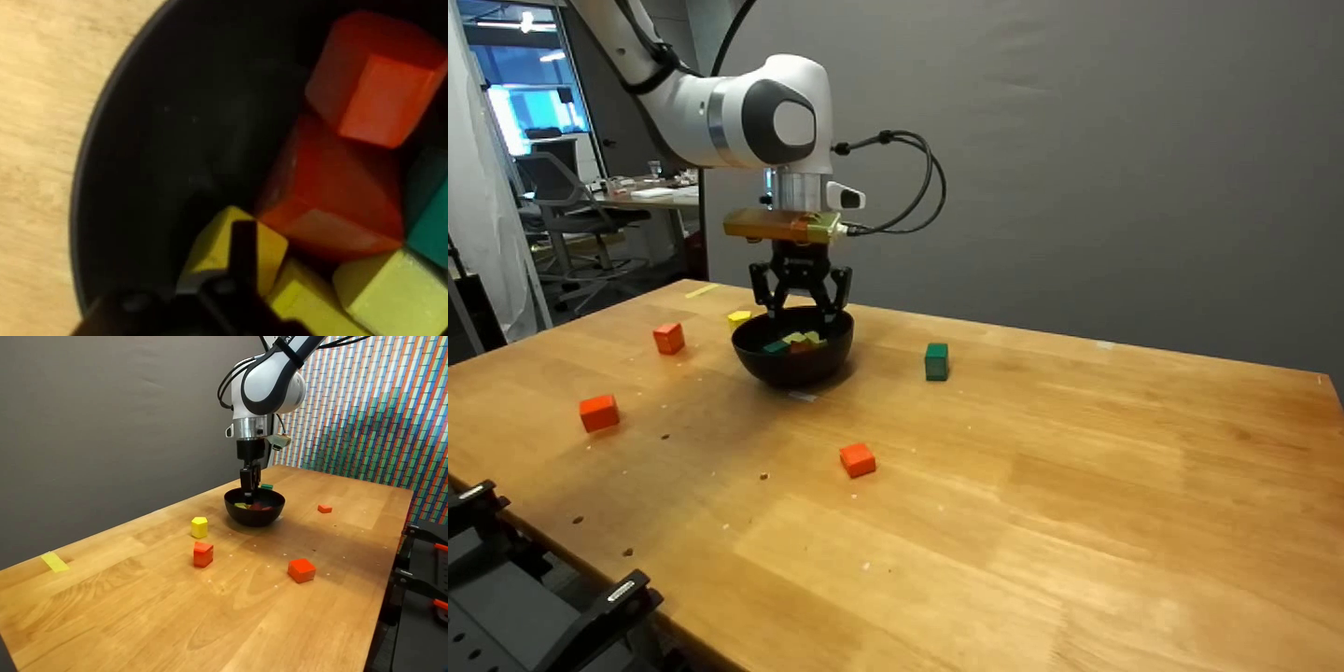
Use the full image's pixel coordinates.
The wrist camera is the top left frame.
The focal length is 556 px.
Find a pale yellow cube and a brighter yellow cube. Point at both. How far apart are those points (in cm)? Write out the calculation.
Pale yellow cube: at (403, 302), depth: about 17.9 cm
Brighter yellow cube: at (319, 313), depth: about 17.9 cm
Offset across the image: about 2.7 cm
Depth offset = 17.9 - 17.9 = 0.0 cm
Distance = sqrt(offset across the image^2 + depth offset^2) = sqrt(2.7^2 + 0.0^2) = 2.7 cm
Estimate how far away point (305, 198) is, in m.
0.167
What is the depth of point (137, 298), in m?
0.114
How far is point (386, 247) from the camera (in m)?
0.177
